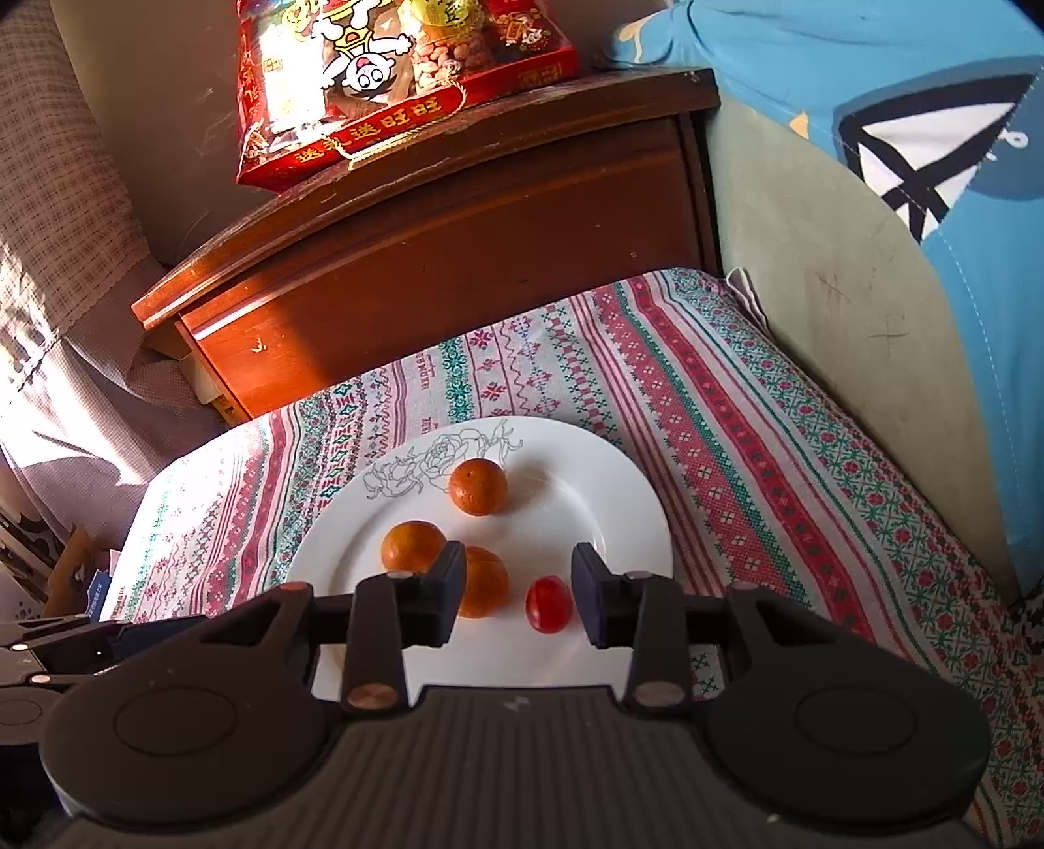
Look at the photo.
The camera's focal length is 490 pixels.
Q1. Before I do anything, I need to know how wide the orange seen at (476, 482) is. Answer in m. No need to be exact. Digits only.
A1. 0.03

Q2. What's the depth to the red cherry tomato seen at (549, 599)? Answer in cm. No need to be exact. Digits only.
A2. 19

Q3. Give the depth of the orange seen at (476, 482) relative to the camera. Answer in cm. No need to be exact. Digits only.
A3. 24

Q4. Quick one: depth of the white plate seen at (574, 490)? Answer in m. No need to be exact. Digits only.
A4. 0.24

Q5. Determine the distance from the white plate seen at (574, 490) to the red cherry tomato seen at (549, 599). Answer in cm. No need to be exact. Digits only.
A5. 7

